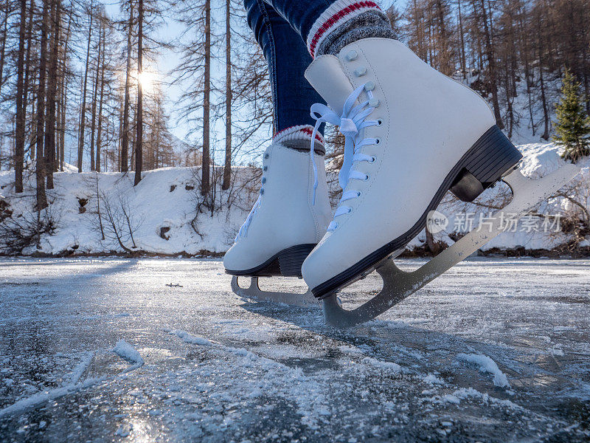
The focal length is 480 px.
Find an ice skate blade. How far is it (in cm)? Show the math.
Pixel: (453, 252)
Edges: (333, 325), (574, 166)
Apparent size = sqrt((574 - 333)^2 + (325 - 166)^2) = 289 px
Physical size: about 27.9 cm
Distance from the camera = focal length * physical size / apparent size = 480 * 27.9 / 289 = 46.3 cm
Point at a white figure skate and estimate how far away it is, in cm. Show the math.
Pixel: (404, 169)
Edges: (375, 315), (424, 63)
Apparent size = sqrt((424 - 375)^2 + (315 - 63)^2) = 257 px
Physical size: about 27.0 cm
Distance from the camera = focal length * physical size / apparent size = 480 * 27.0 / 257 = 50.4 cm
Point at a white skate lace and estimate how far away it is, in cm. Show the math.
Pixel: (351, 144)
Edges: (333, 229), (358, 86)
Apparent size = sqrt((358 - 333)^2 + (229 - 86)^2) = 145 px
Physical size: about 16.2 cm
Distance from the camera = focal length * physical size / apparent size = 480 * 16.2 / 145 = 53.6 cm
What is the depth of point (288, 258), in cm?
60.4
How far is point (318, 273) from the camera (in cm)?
46.3
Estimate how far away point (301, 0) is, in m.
0.529
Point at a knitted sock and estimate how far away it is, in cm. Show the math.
Pixel: (300, 139)
Edges: (274, 134), (323, 143)
Apparent size = sqrt((323 - 274)^2 + (143 - 134)^2) = 50 px
Physical size: about 6.7 cm
Distance from the camera = focal length * physical size / apparent size = 480 * 6.7 / 50 = 64.3 cm
